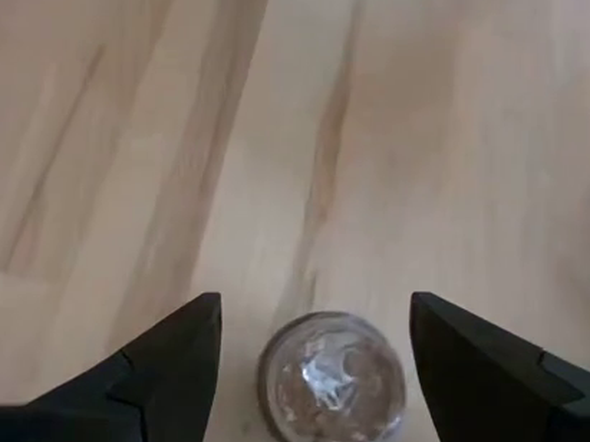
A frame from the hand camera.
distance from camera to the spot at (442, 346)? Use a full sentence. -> The estimated depth of the spot at (442, 346) from the camera is 0.089 metres.
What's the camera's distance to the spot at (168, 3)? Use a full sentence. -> The scene depth at the spot at (168, 3) is 0.227 metres.
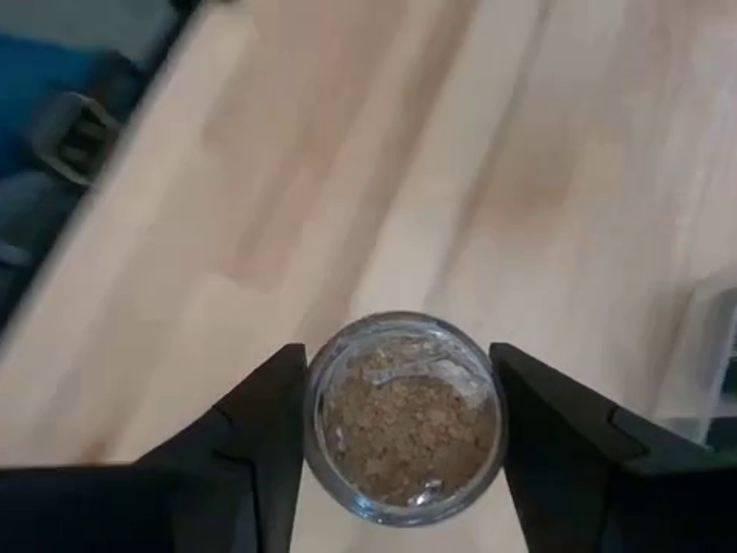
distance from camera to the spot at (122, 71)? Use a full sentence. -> The estimated depth of the spot at (122, 71) from the camera is 0.318 metres.
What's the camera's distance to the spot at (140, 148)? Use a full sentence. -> The scene depth at the spot at (140, 148) is 0.317 metres.
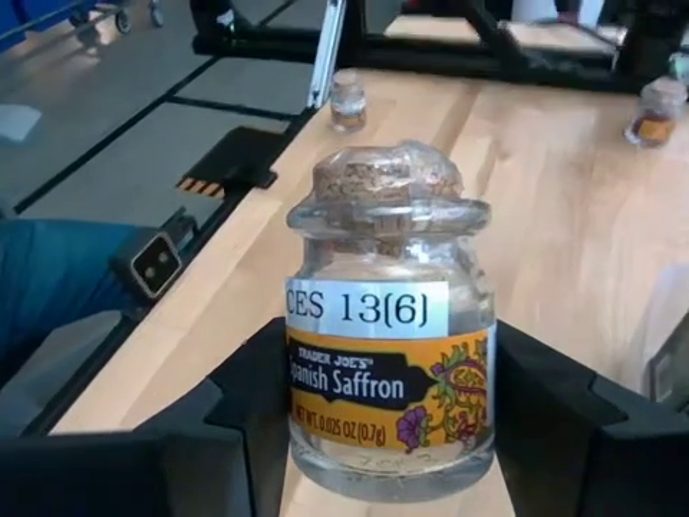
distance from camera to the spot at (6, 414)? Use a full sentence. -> The estimated depth of the spot at (6, 414) from the camera is 1.174 metres.
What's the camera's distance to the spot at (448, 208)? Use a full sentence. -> The scene depth at the spot at (448, 208) is 0.083 metres.
